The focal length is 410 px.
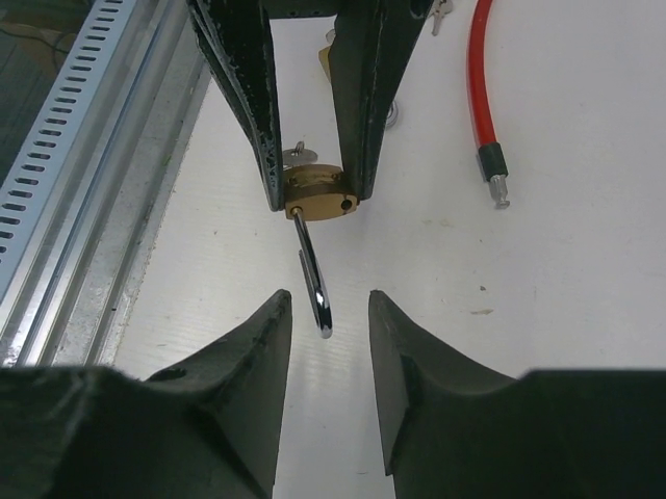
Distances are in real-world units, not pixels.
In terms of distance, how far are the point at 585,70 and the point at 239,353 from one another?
389 mm

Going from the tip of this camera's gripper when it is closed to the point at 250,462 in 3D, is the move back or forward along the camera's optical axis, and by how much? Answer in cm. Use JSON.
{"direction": "back", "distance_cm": 7.1}

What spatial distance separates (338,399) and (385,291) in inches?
3.02

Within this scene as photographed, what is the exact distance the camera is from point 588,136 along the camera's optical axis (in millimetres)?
320

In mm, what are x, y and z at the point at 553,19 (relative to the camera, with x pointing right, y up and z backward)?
(197, 210, -360)

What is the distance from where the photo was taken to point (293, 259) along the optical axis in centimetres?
28.3

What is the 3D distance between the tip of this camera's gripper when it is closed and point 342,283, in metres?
0.129

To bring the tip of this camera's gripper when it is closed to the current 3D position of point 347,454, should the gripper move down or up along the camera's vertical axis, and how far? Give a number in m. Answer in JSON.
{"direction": "down", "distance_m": 0.105}

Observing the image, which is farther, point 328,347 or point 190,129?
point 190,129

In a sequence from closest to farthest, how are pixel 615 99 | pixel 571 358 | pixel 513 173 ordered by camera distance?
pixel 571 358 < pixel 513 173 < pixel 615 99

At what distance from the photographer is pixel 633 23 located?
360 mm

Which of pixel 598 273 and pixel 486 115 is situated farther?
pixel 486 115

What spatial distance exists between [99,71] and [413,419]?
38.5cm

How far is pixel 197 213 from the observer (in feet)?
0.964

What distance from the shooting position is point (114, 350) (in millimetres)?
263

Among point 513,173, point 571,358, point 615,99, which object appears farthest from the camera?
point 615,99

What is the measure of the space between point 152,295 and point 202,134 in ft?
0.428

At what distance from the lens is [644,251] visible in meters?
0.289

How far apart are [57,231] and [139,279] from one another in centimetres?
7.5

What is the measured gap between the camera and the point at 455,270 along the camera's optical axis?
0.282 meters

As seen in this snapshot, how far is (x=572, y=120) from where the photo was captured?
0.325 metres

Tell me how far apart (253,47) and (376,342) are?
9.7 cm

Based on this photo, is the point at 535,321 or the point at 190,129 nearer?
the point at 535,321

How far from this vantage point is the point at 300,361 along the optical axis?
261 millimetres

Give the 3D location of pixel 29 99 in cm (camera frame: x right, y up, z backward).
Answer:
(-25.7, 12.9, -33.7)

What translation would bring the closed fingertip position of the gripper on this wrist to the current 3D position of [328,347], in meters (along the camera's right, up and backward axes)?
(-0.003, -0.044, -0.114)

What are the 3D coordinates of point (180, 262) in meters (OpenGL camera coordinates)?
(-0.107, -0.007, -0.281)
